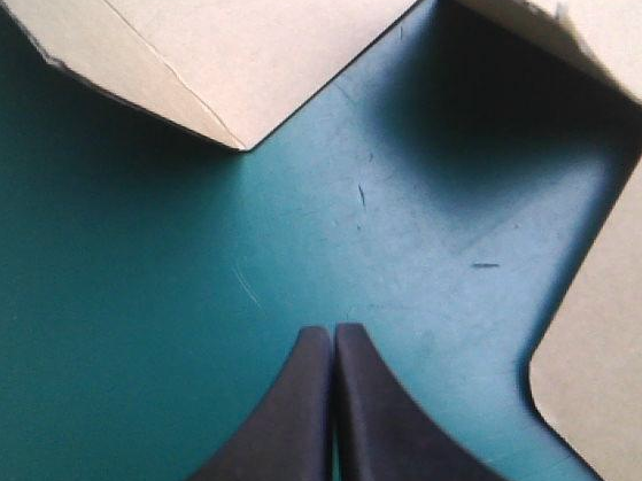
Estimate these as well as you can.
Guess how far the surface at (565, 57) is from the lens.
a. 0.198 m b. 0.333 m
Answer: a
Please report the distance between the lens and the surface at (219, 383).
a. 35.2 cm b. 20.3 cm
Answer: b
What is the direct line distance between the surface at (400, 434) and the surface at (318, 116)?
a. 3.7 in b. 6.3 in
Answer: b
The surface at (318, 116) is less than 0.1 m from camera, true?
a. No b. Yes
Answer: a
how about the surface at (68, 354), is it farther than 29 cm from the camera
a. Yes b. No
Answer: b
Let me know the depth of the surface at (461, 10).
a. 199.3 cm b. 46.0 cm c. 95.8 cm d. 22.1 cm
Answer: d
